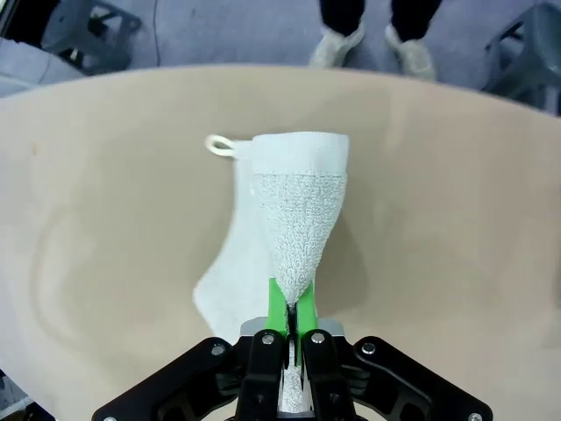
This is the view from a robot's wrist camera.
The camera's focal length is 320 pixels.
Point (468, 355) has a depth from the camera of 25.3 cm.
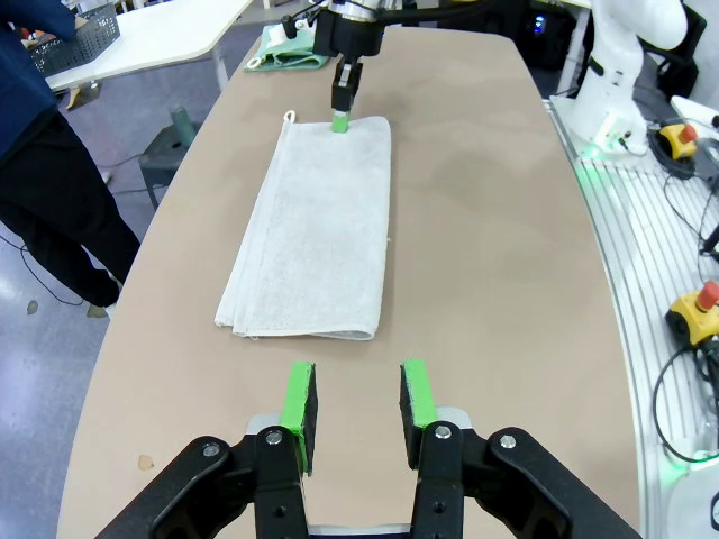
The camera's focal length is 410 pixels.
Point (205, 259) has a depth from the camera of 47.4 cm.
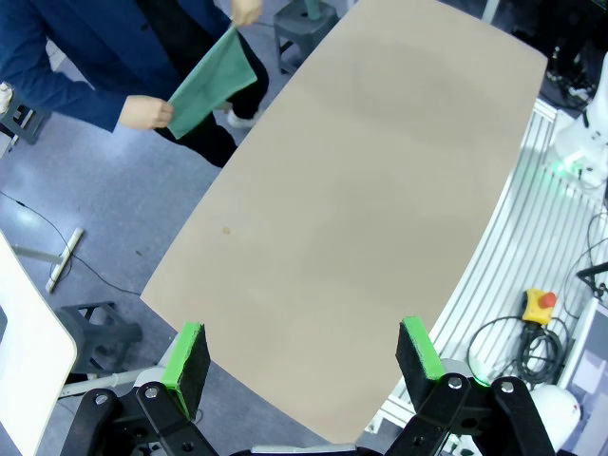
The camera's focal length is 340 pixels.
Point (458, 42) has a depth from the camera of 80.4 cm.
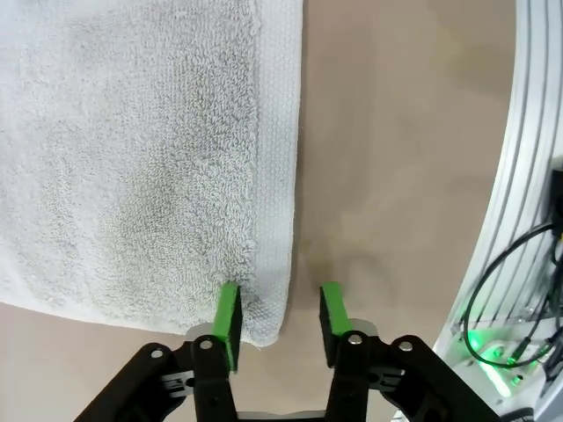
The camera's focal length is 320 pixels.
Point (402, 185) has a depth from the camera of 13.7 cm.
